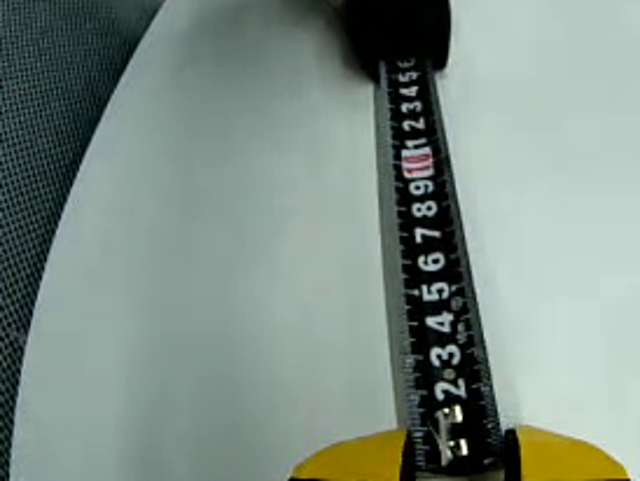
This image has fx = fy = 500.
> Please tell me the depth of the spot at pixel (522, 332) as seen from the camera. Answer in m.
The spot at pixel (522, 332) sits about 0.134 meters away.
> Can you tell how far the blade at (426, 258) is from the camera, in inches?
5.9 inches, roughly.
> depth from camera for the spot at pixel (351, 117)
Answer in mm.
I'd say 206 millimeters.
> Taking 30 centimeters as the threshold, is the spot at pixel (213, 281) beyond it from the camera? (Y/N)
N
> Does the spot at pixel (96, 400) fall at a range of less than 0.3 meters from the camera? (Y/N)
Y
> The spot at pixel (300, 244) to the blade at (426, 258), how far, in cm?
About 4.8 centimeters.
